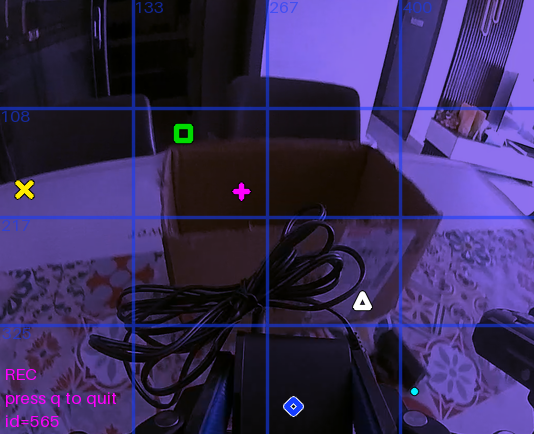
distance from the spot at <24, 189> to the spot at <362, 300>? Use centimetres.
Roughly 67 cm.

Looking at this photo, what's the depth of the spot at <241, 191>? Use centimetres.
Roughly 36 cm.

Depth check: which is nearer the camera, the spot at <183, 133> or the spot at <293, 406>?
The spot at <293, 406>.

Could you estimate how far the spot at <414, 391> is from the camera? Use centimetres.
Roughly 27 cm.

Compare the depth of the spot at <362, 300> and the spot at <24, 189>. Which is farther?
The spot at <24, 189>.

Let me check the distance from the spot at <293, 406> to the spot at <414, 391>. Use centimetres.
Roughly 26 cm.

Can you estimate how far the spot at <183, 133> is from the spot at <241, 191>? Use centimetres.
Roughly 224 cm.

